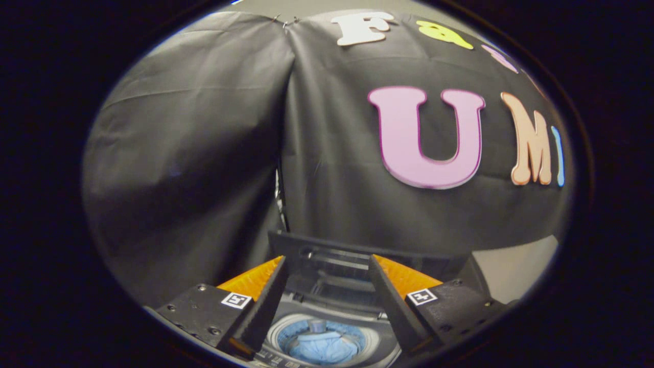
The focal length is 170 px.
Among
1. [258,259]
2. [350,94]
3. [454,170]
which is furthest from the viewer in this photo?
[258,259]

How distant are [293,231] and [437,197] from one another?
439 millimetres

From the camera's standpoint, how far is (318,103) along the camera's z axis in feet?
1.356

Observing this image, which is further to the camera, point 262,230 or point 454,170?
point 262,230

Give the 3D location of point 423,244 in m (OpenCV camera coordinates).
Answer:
(0.257, 0.171, 0.390)

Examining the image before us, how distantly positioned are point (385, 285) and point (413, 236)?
367mm

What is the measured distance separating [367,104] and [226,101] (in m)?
0.351

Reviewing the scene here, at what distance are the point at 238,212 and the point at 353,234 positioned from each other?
0.329 m

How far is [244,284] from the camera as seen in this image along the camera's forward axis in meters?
0.086

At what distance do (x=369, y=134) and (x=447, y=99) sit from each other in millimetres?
244

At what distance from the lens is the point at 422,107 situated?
12.44 inches

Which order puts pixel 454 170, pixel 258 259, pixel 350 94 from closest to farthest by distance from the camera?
1. pixel 454 170
2. pixel 350 94
3. pixel 258 259

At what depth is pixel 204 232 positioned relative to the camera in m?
0.293

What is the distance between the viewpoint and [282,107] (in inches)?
16.25

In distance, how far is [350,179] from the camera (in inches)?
17.55

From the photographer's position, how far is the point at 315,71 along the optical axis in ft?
1.261

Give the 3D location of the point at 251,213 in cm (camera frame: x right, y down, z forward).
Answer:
(-21.8, 7.4, 42.4)

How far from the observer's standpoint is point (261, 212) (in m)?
0.458

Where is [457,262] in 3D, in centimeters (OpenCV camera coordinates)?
(38.1, 24.9, 34.6)

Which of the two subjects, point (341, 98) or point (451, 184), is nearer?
point (451, 184)

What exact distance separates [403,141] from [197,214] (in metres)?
0.514

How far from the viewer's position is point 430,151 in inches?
13.38

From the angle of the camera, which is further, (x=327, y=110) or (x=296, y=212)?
(x=296, y=212)
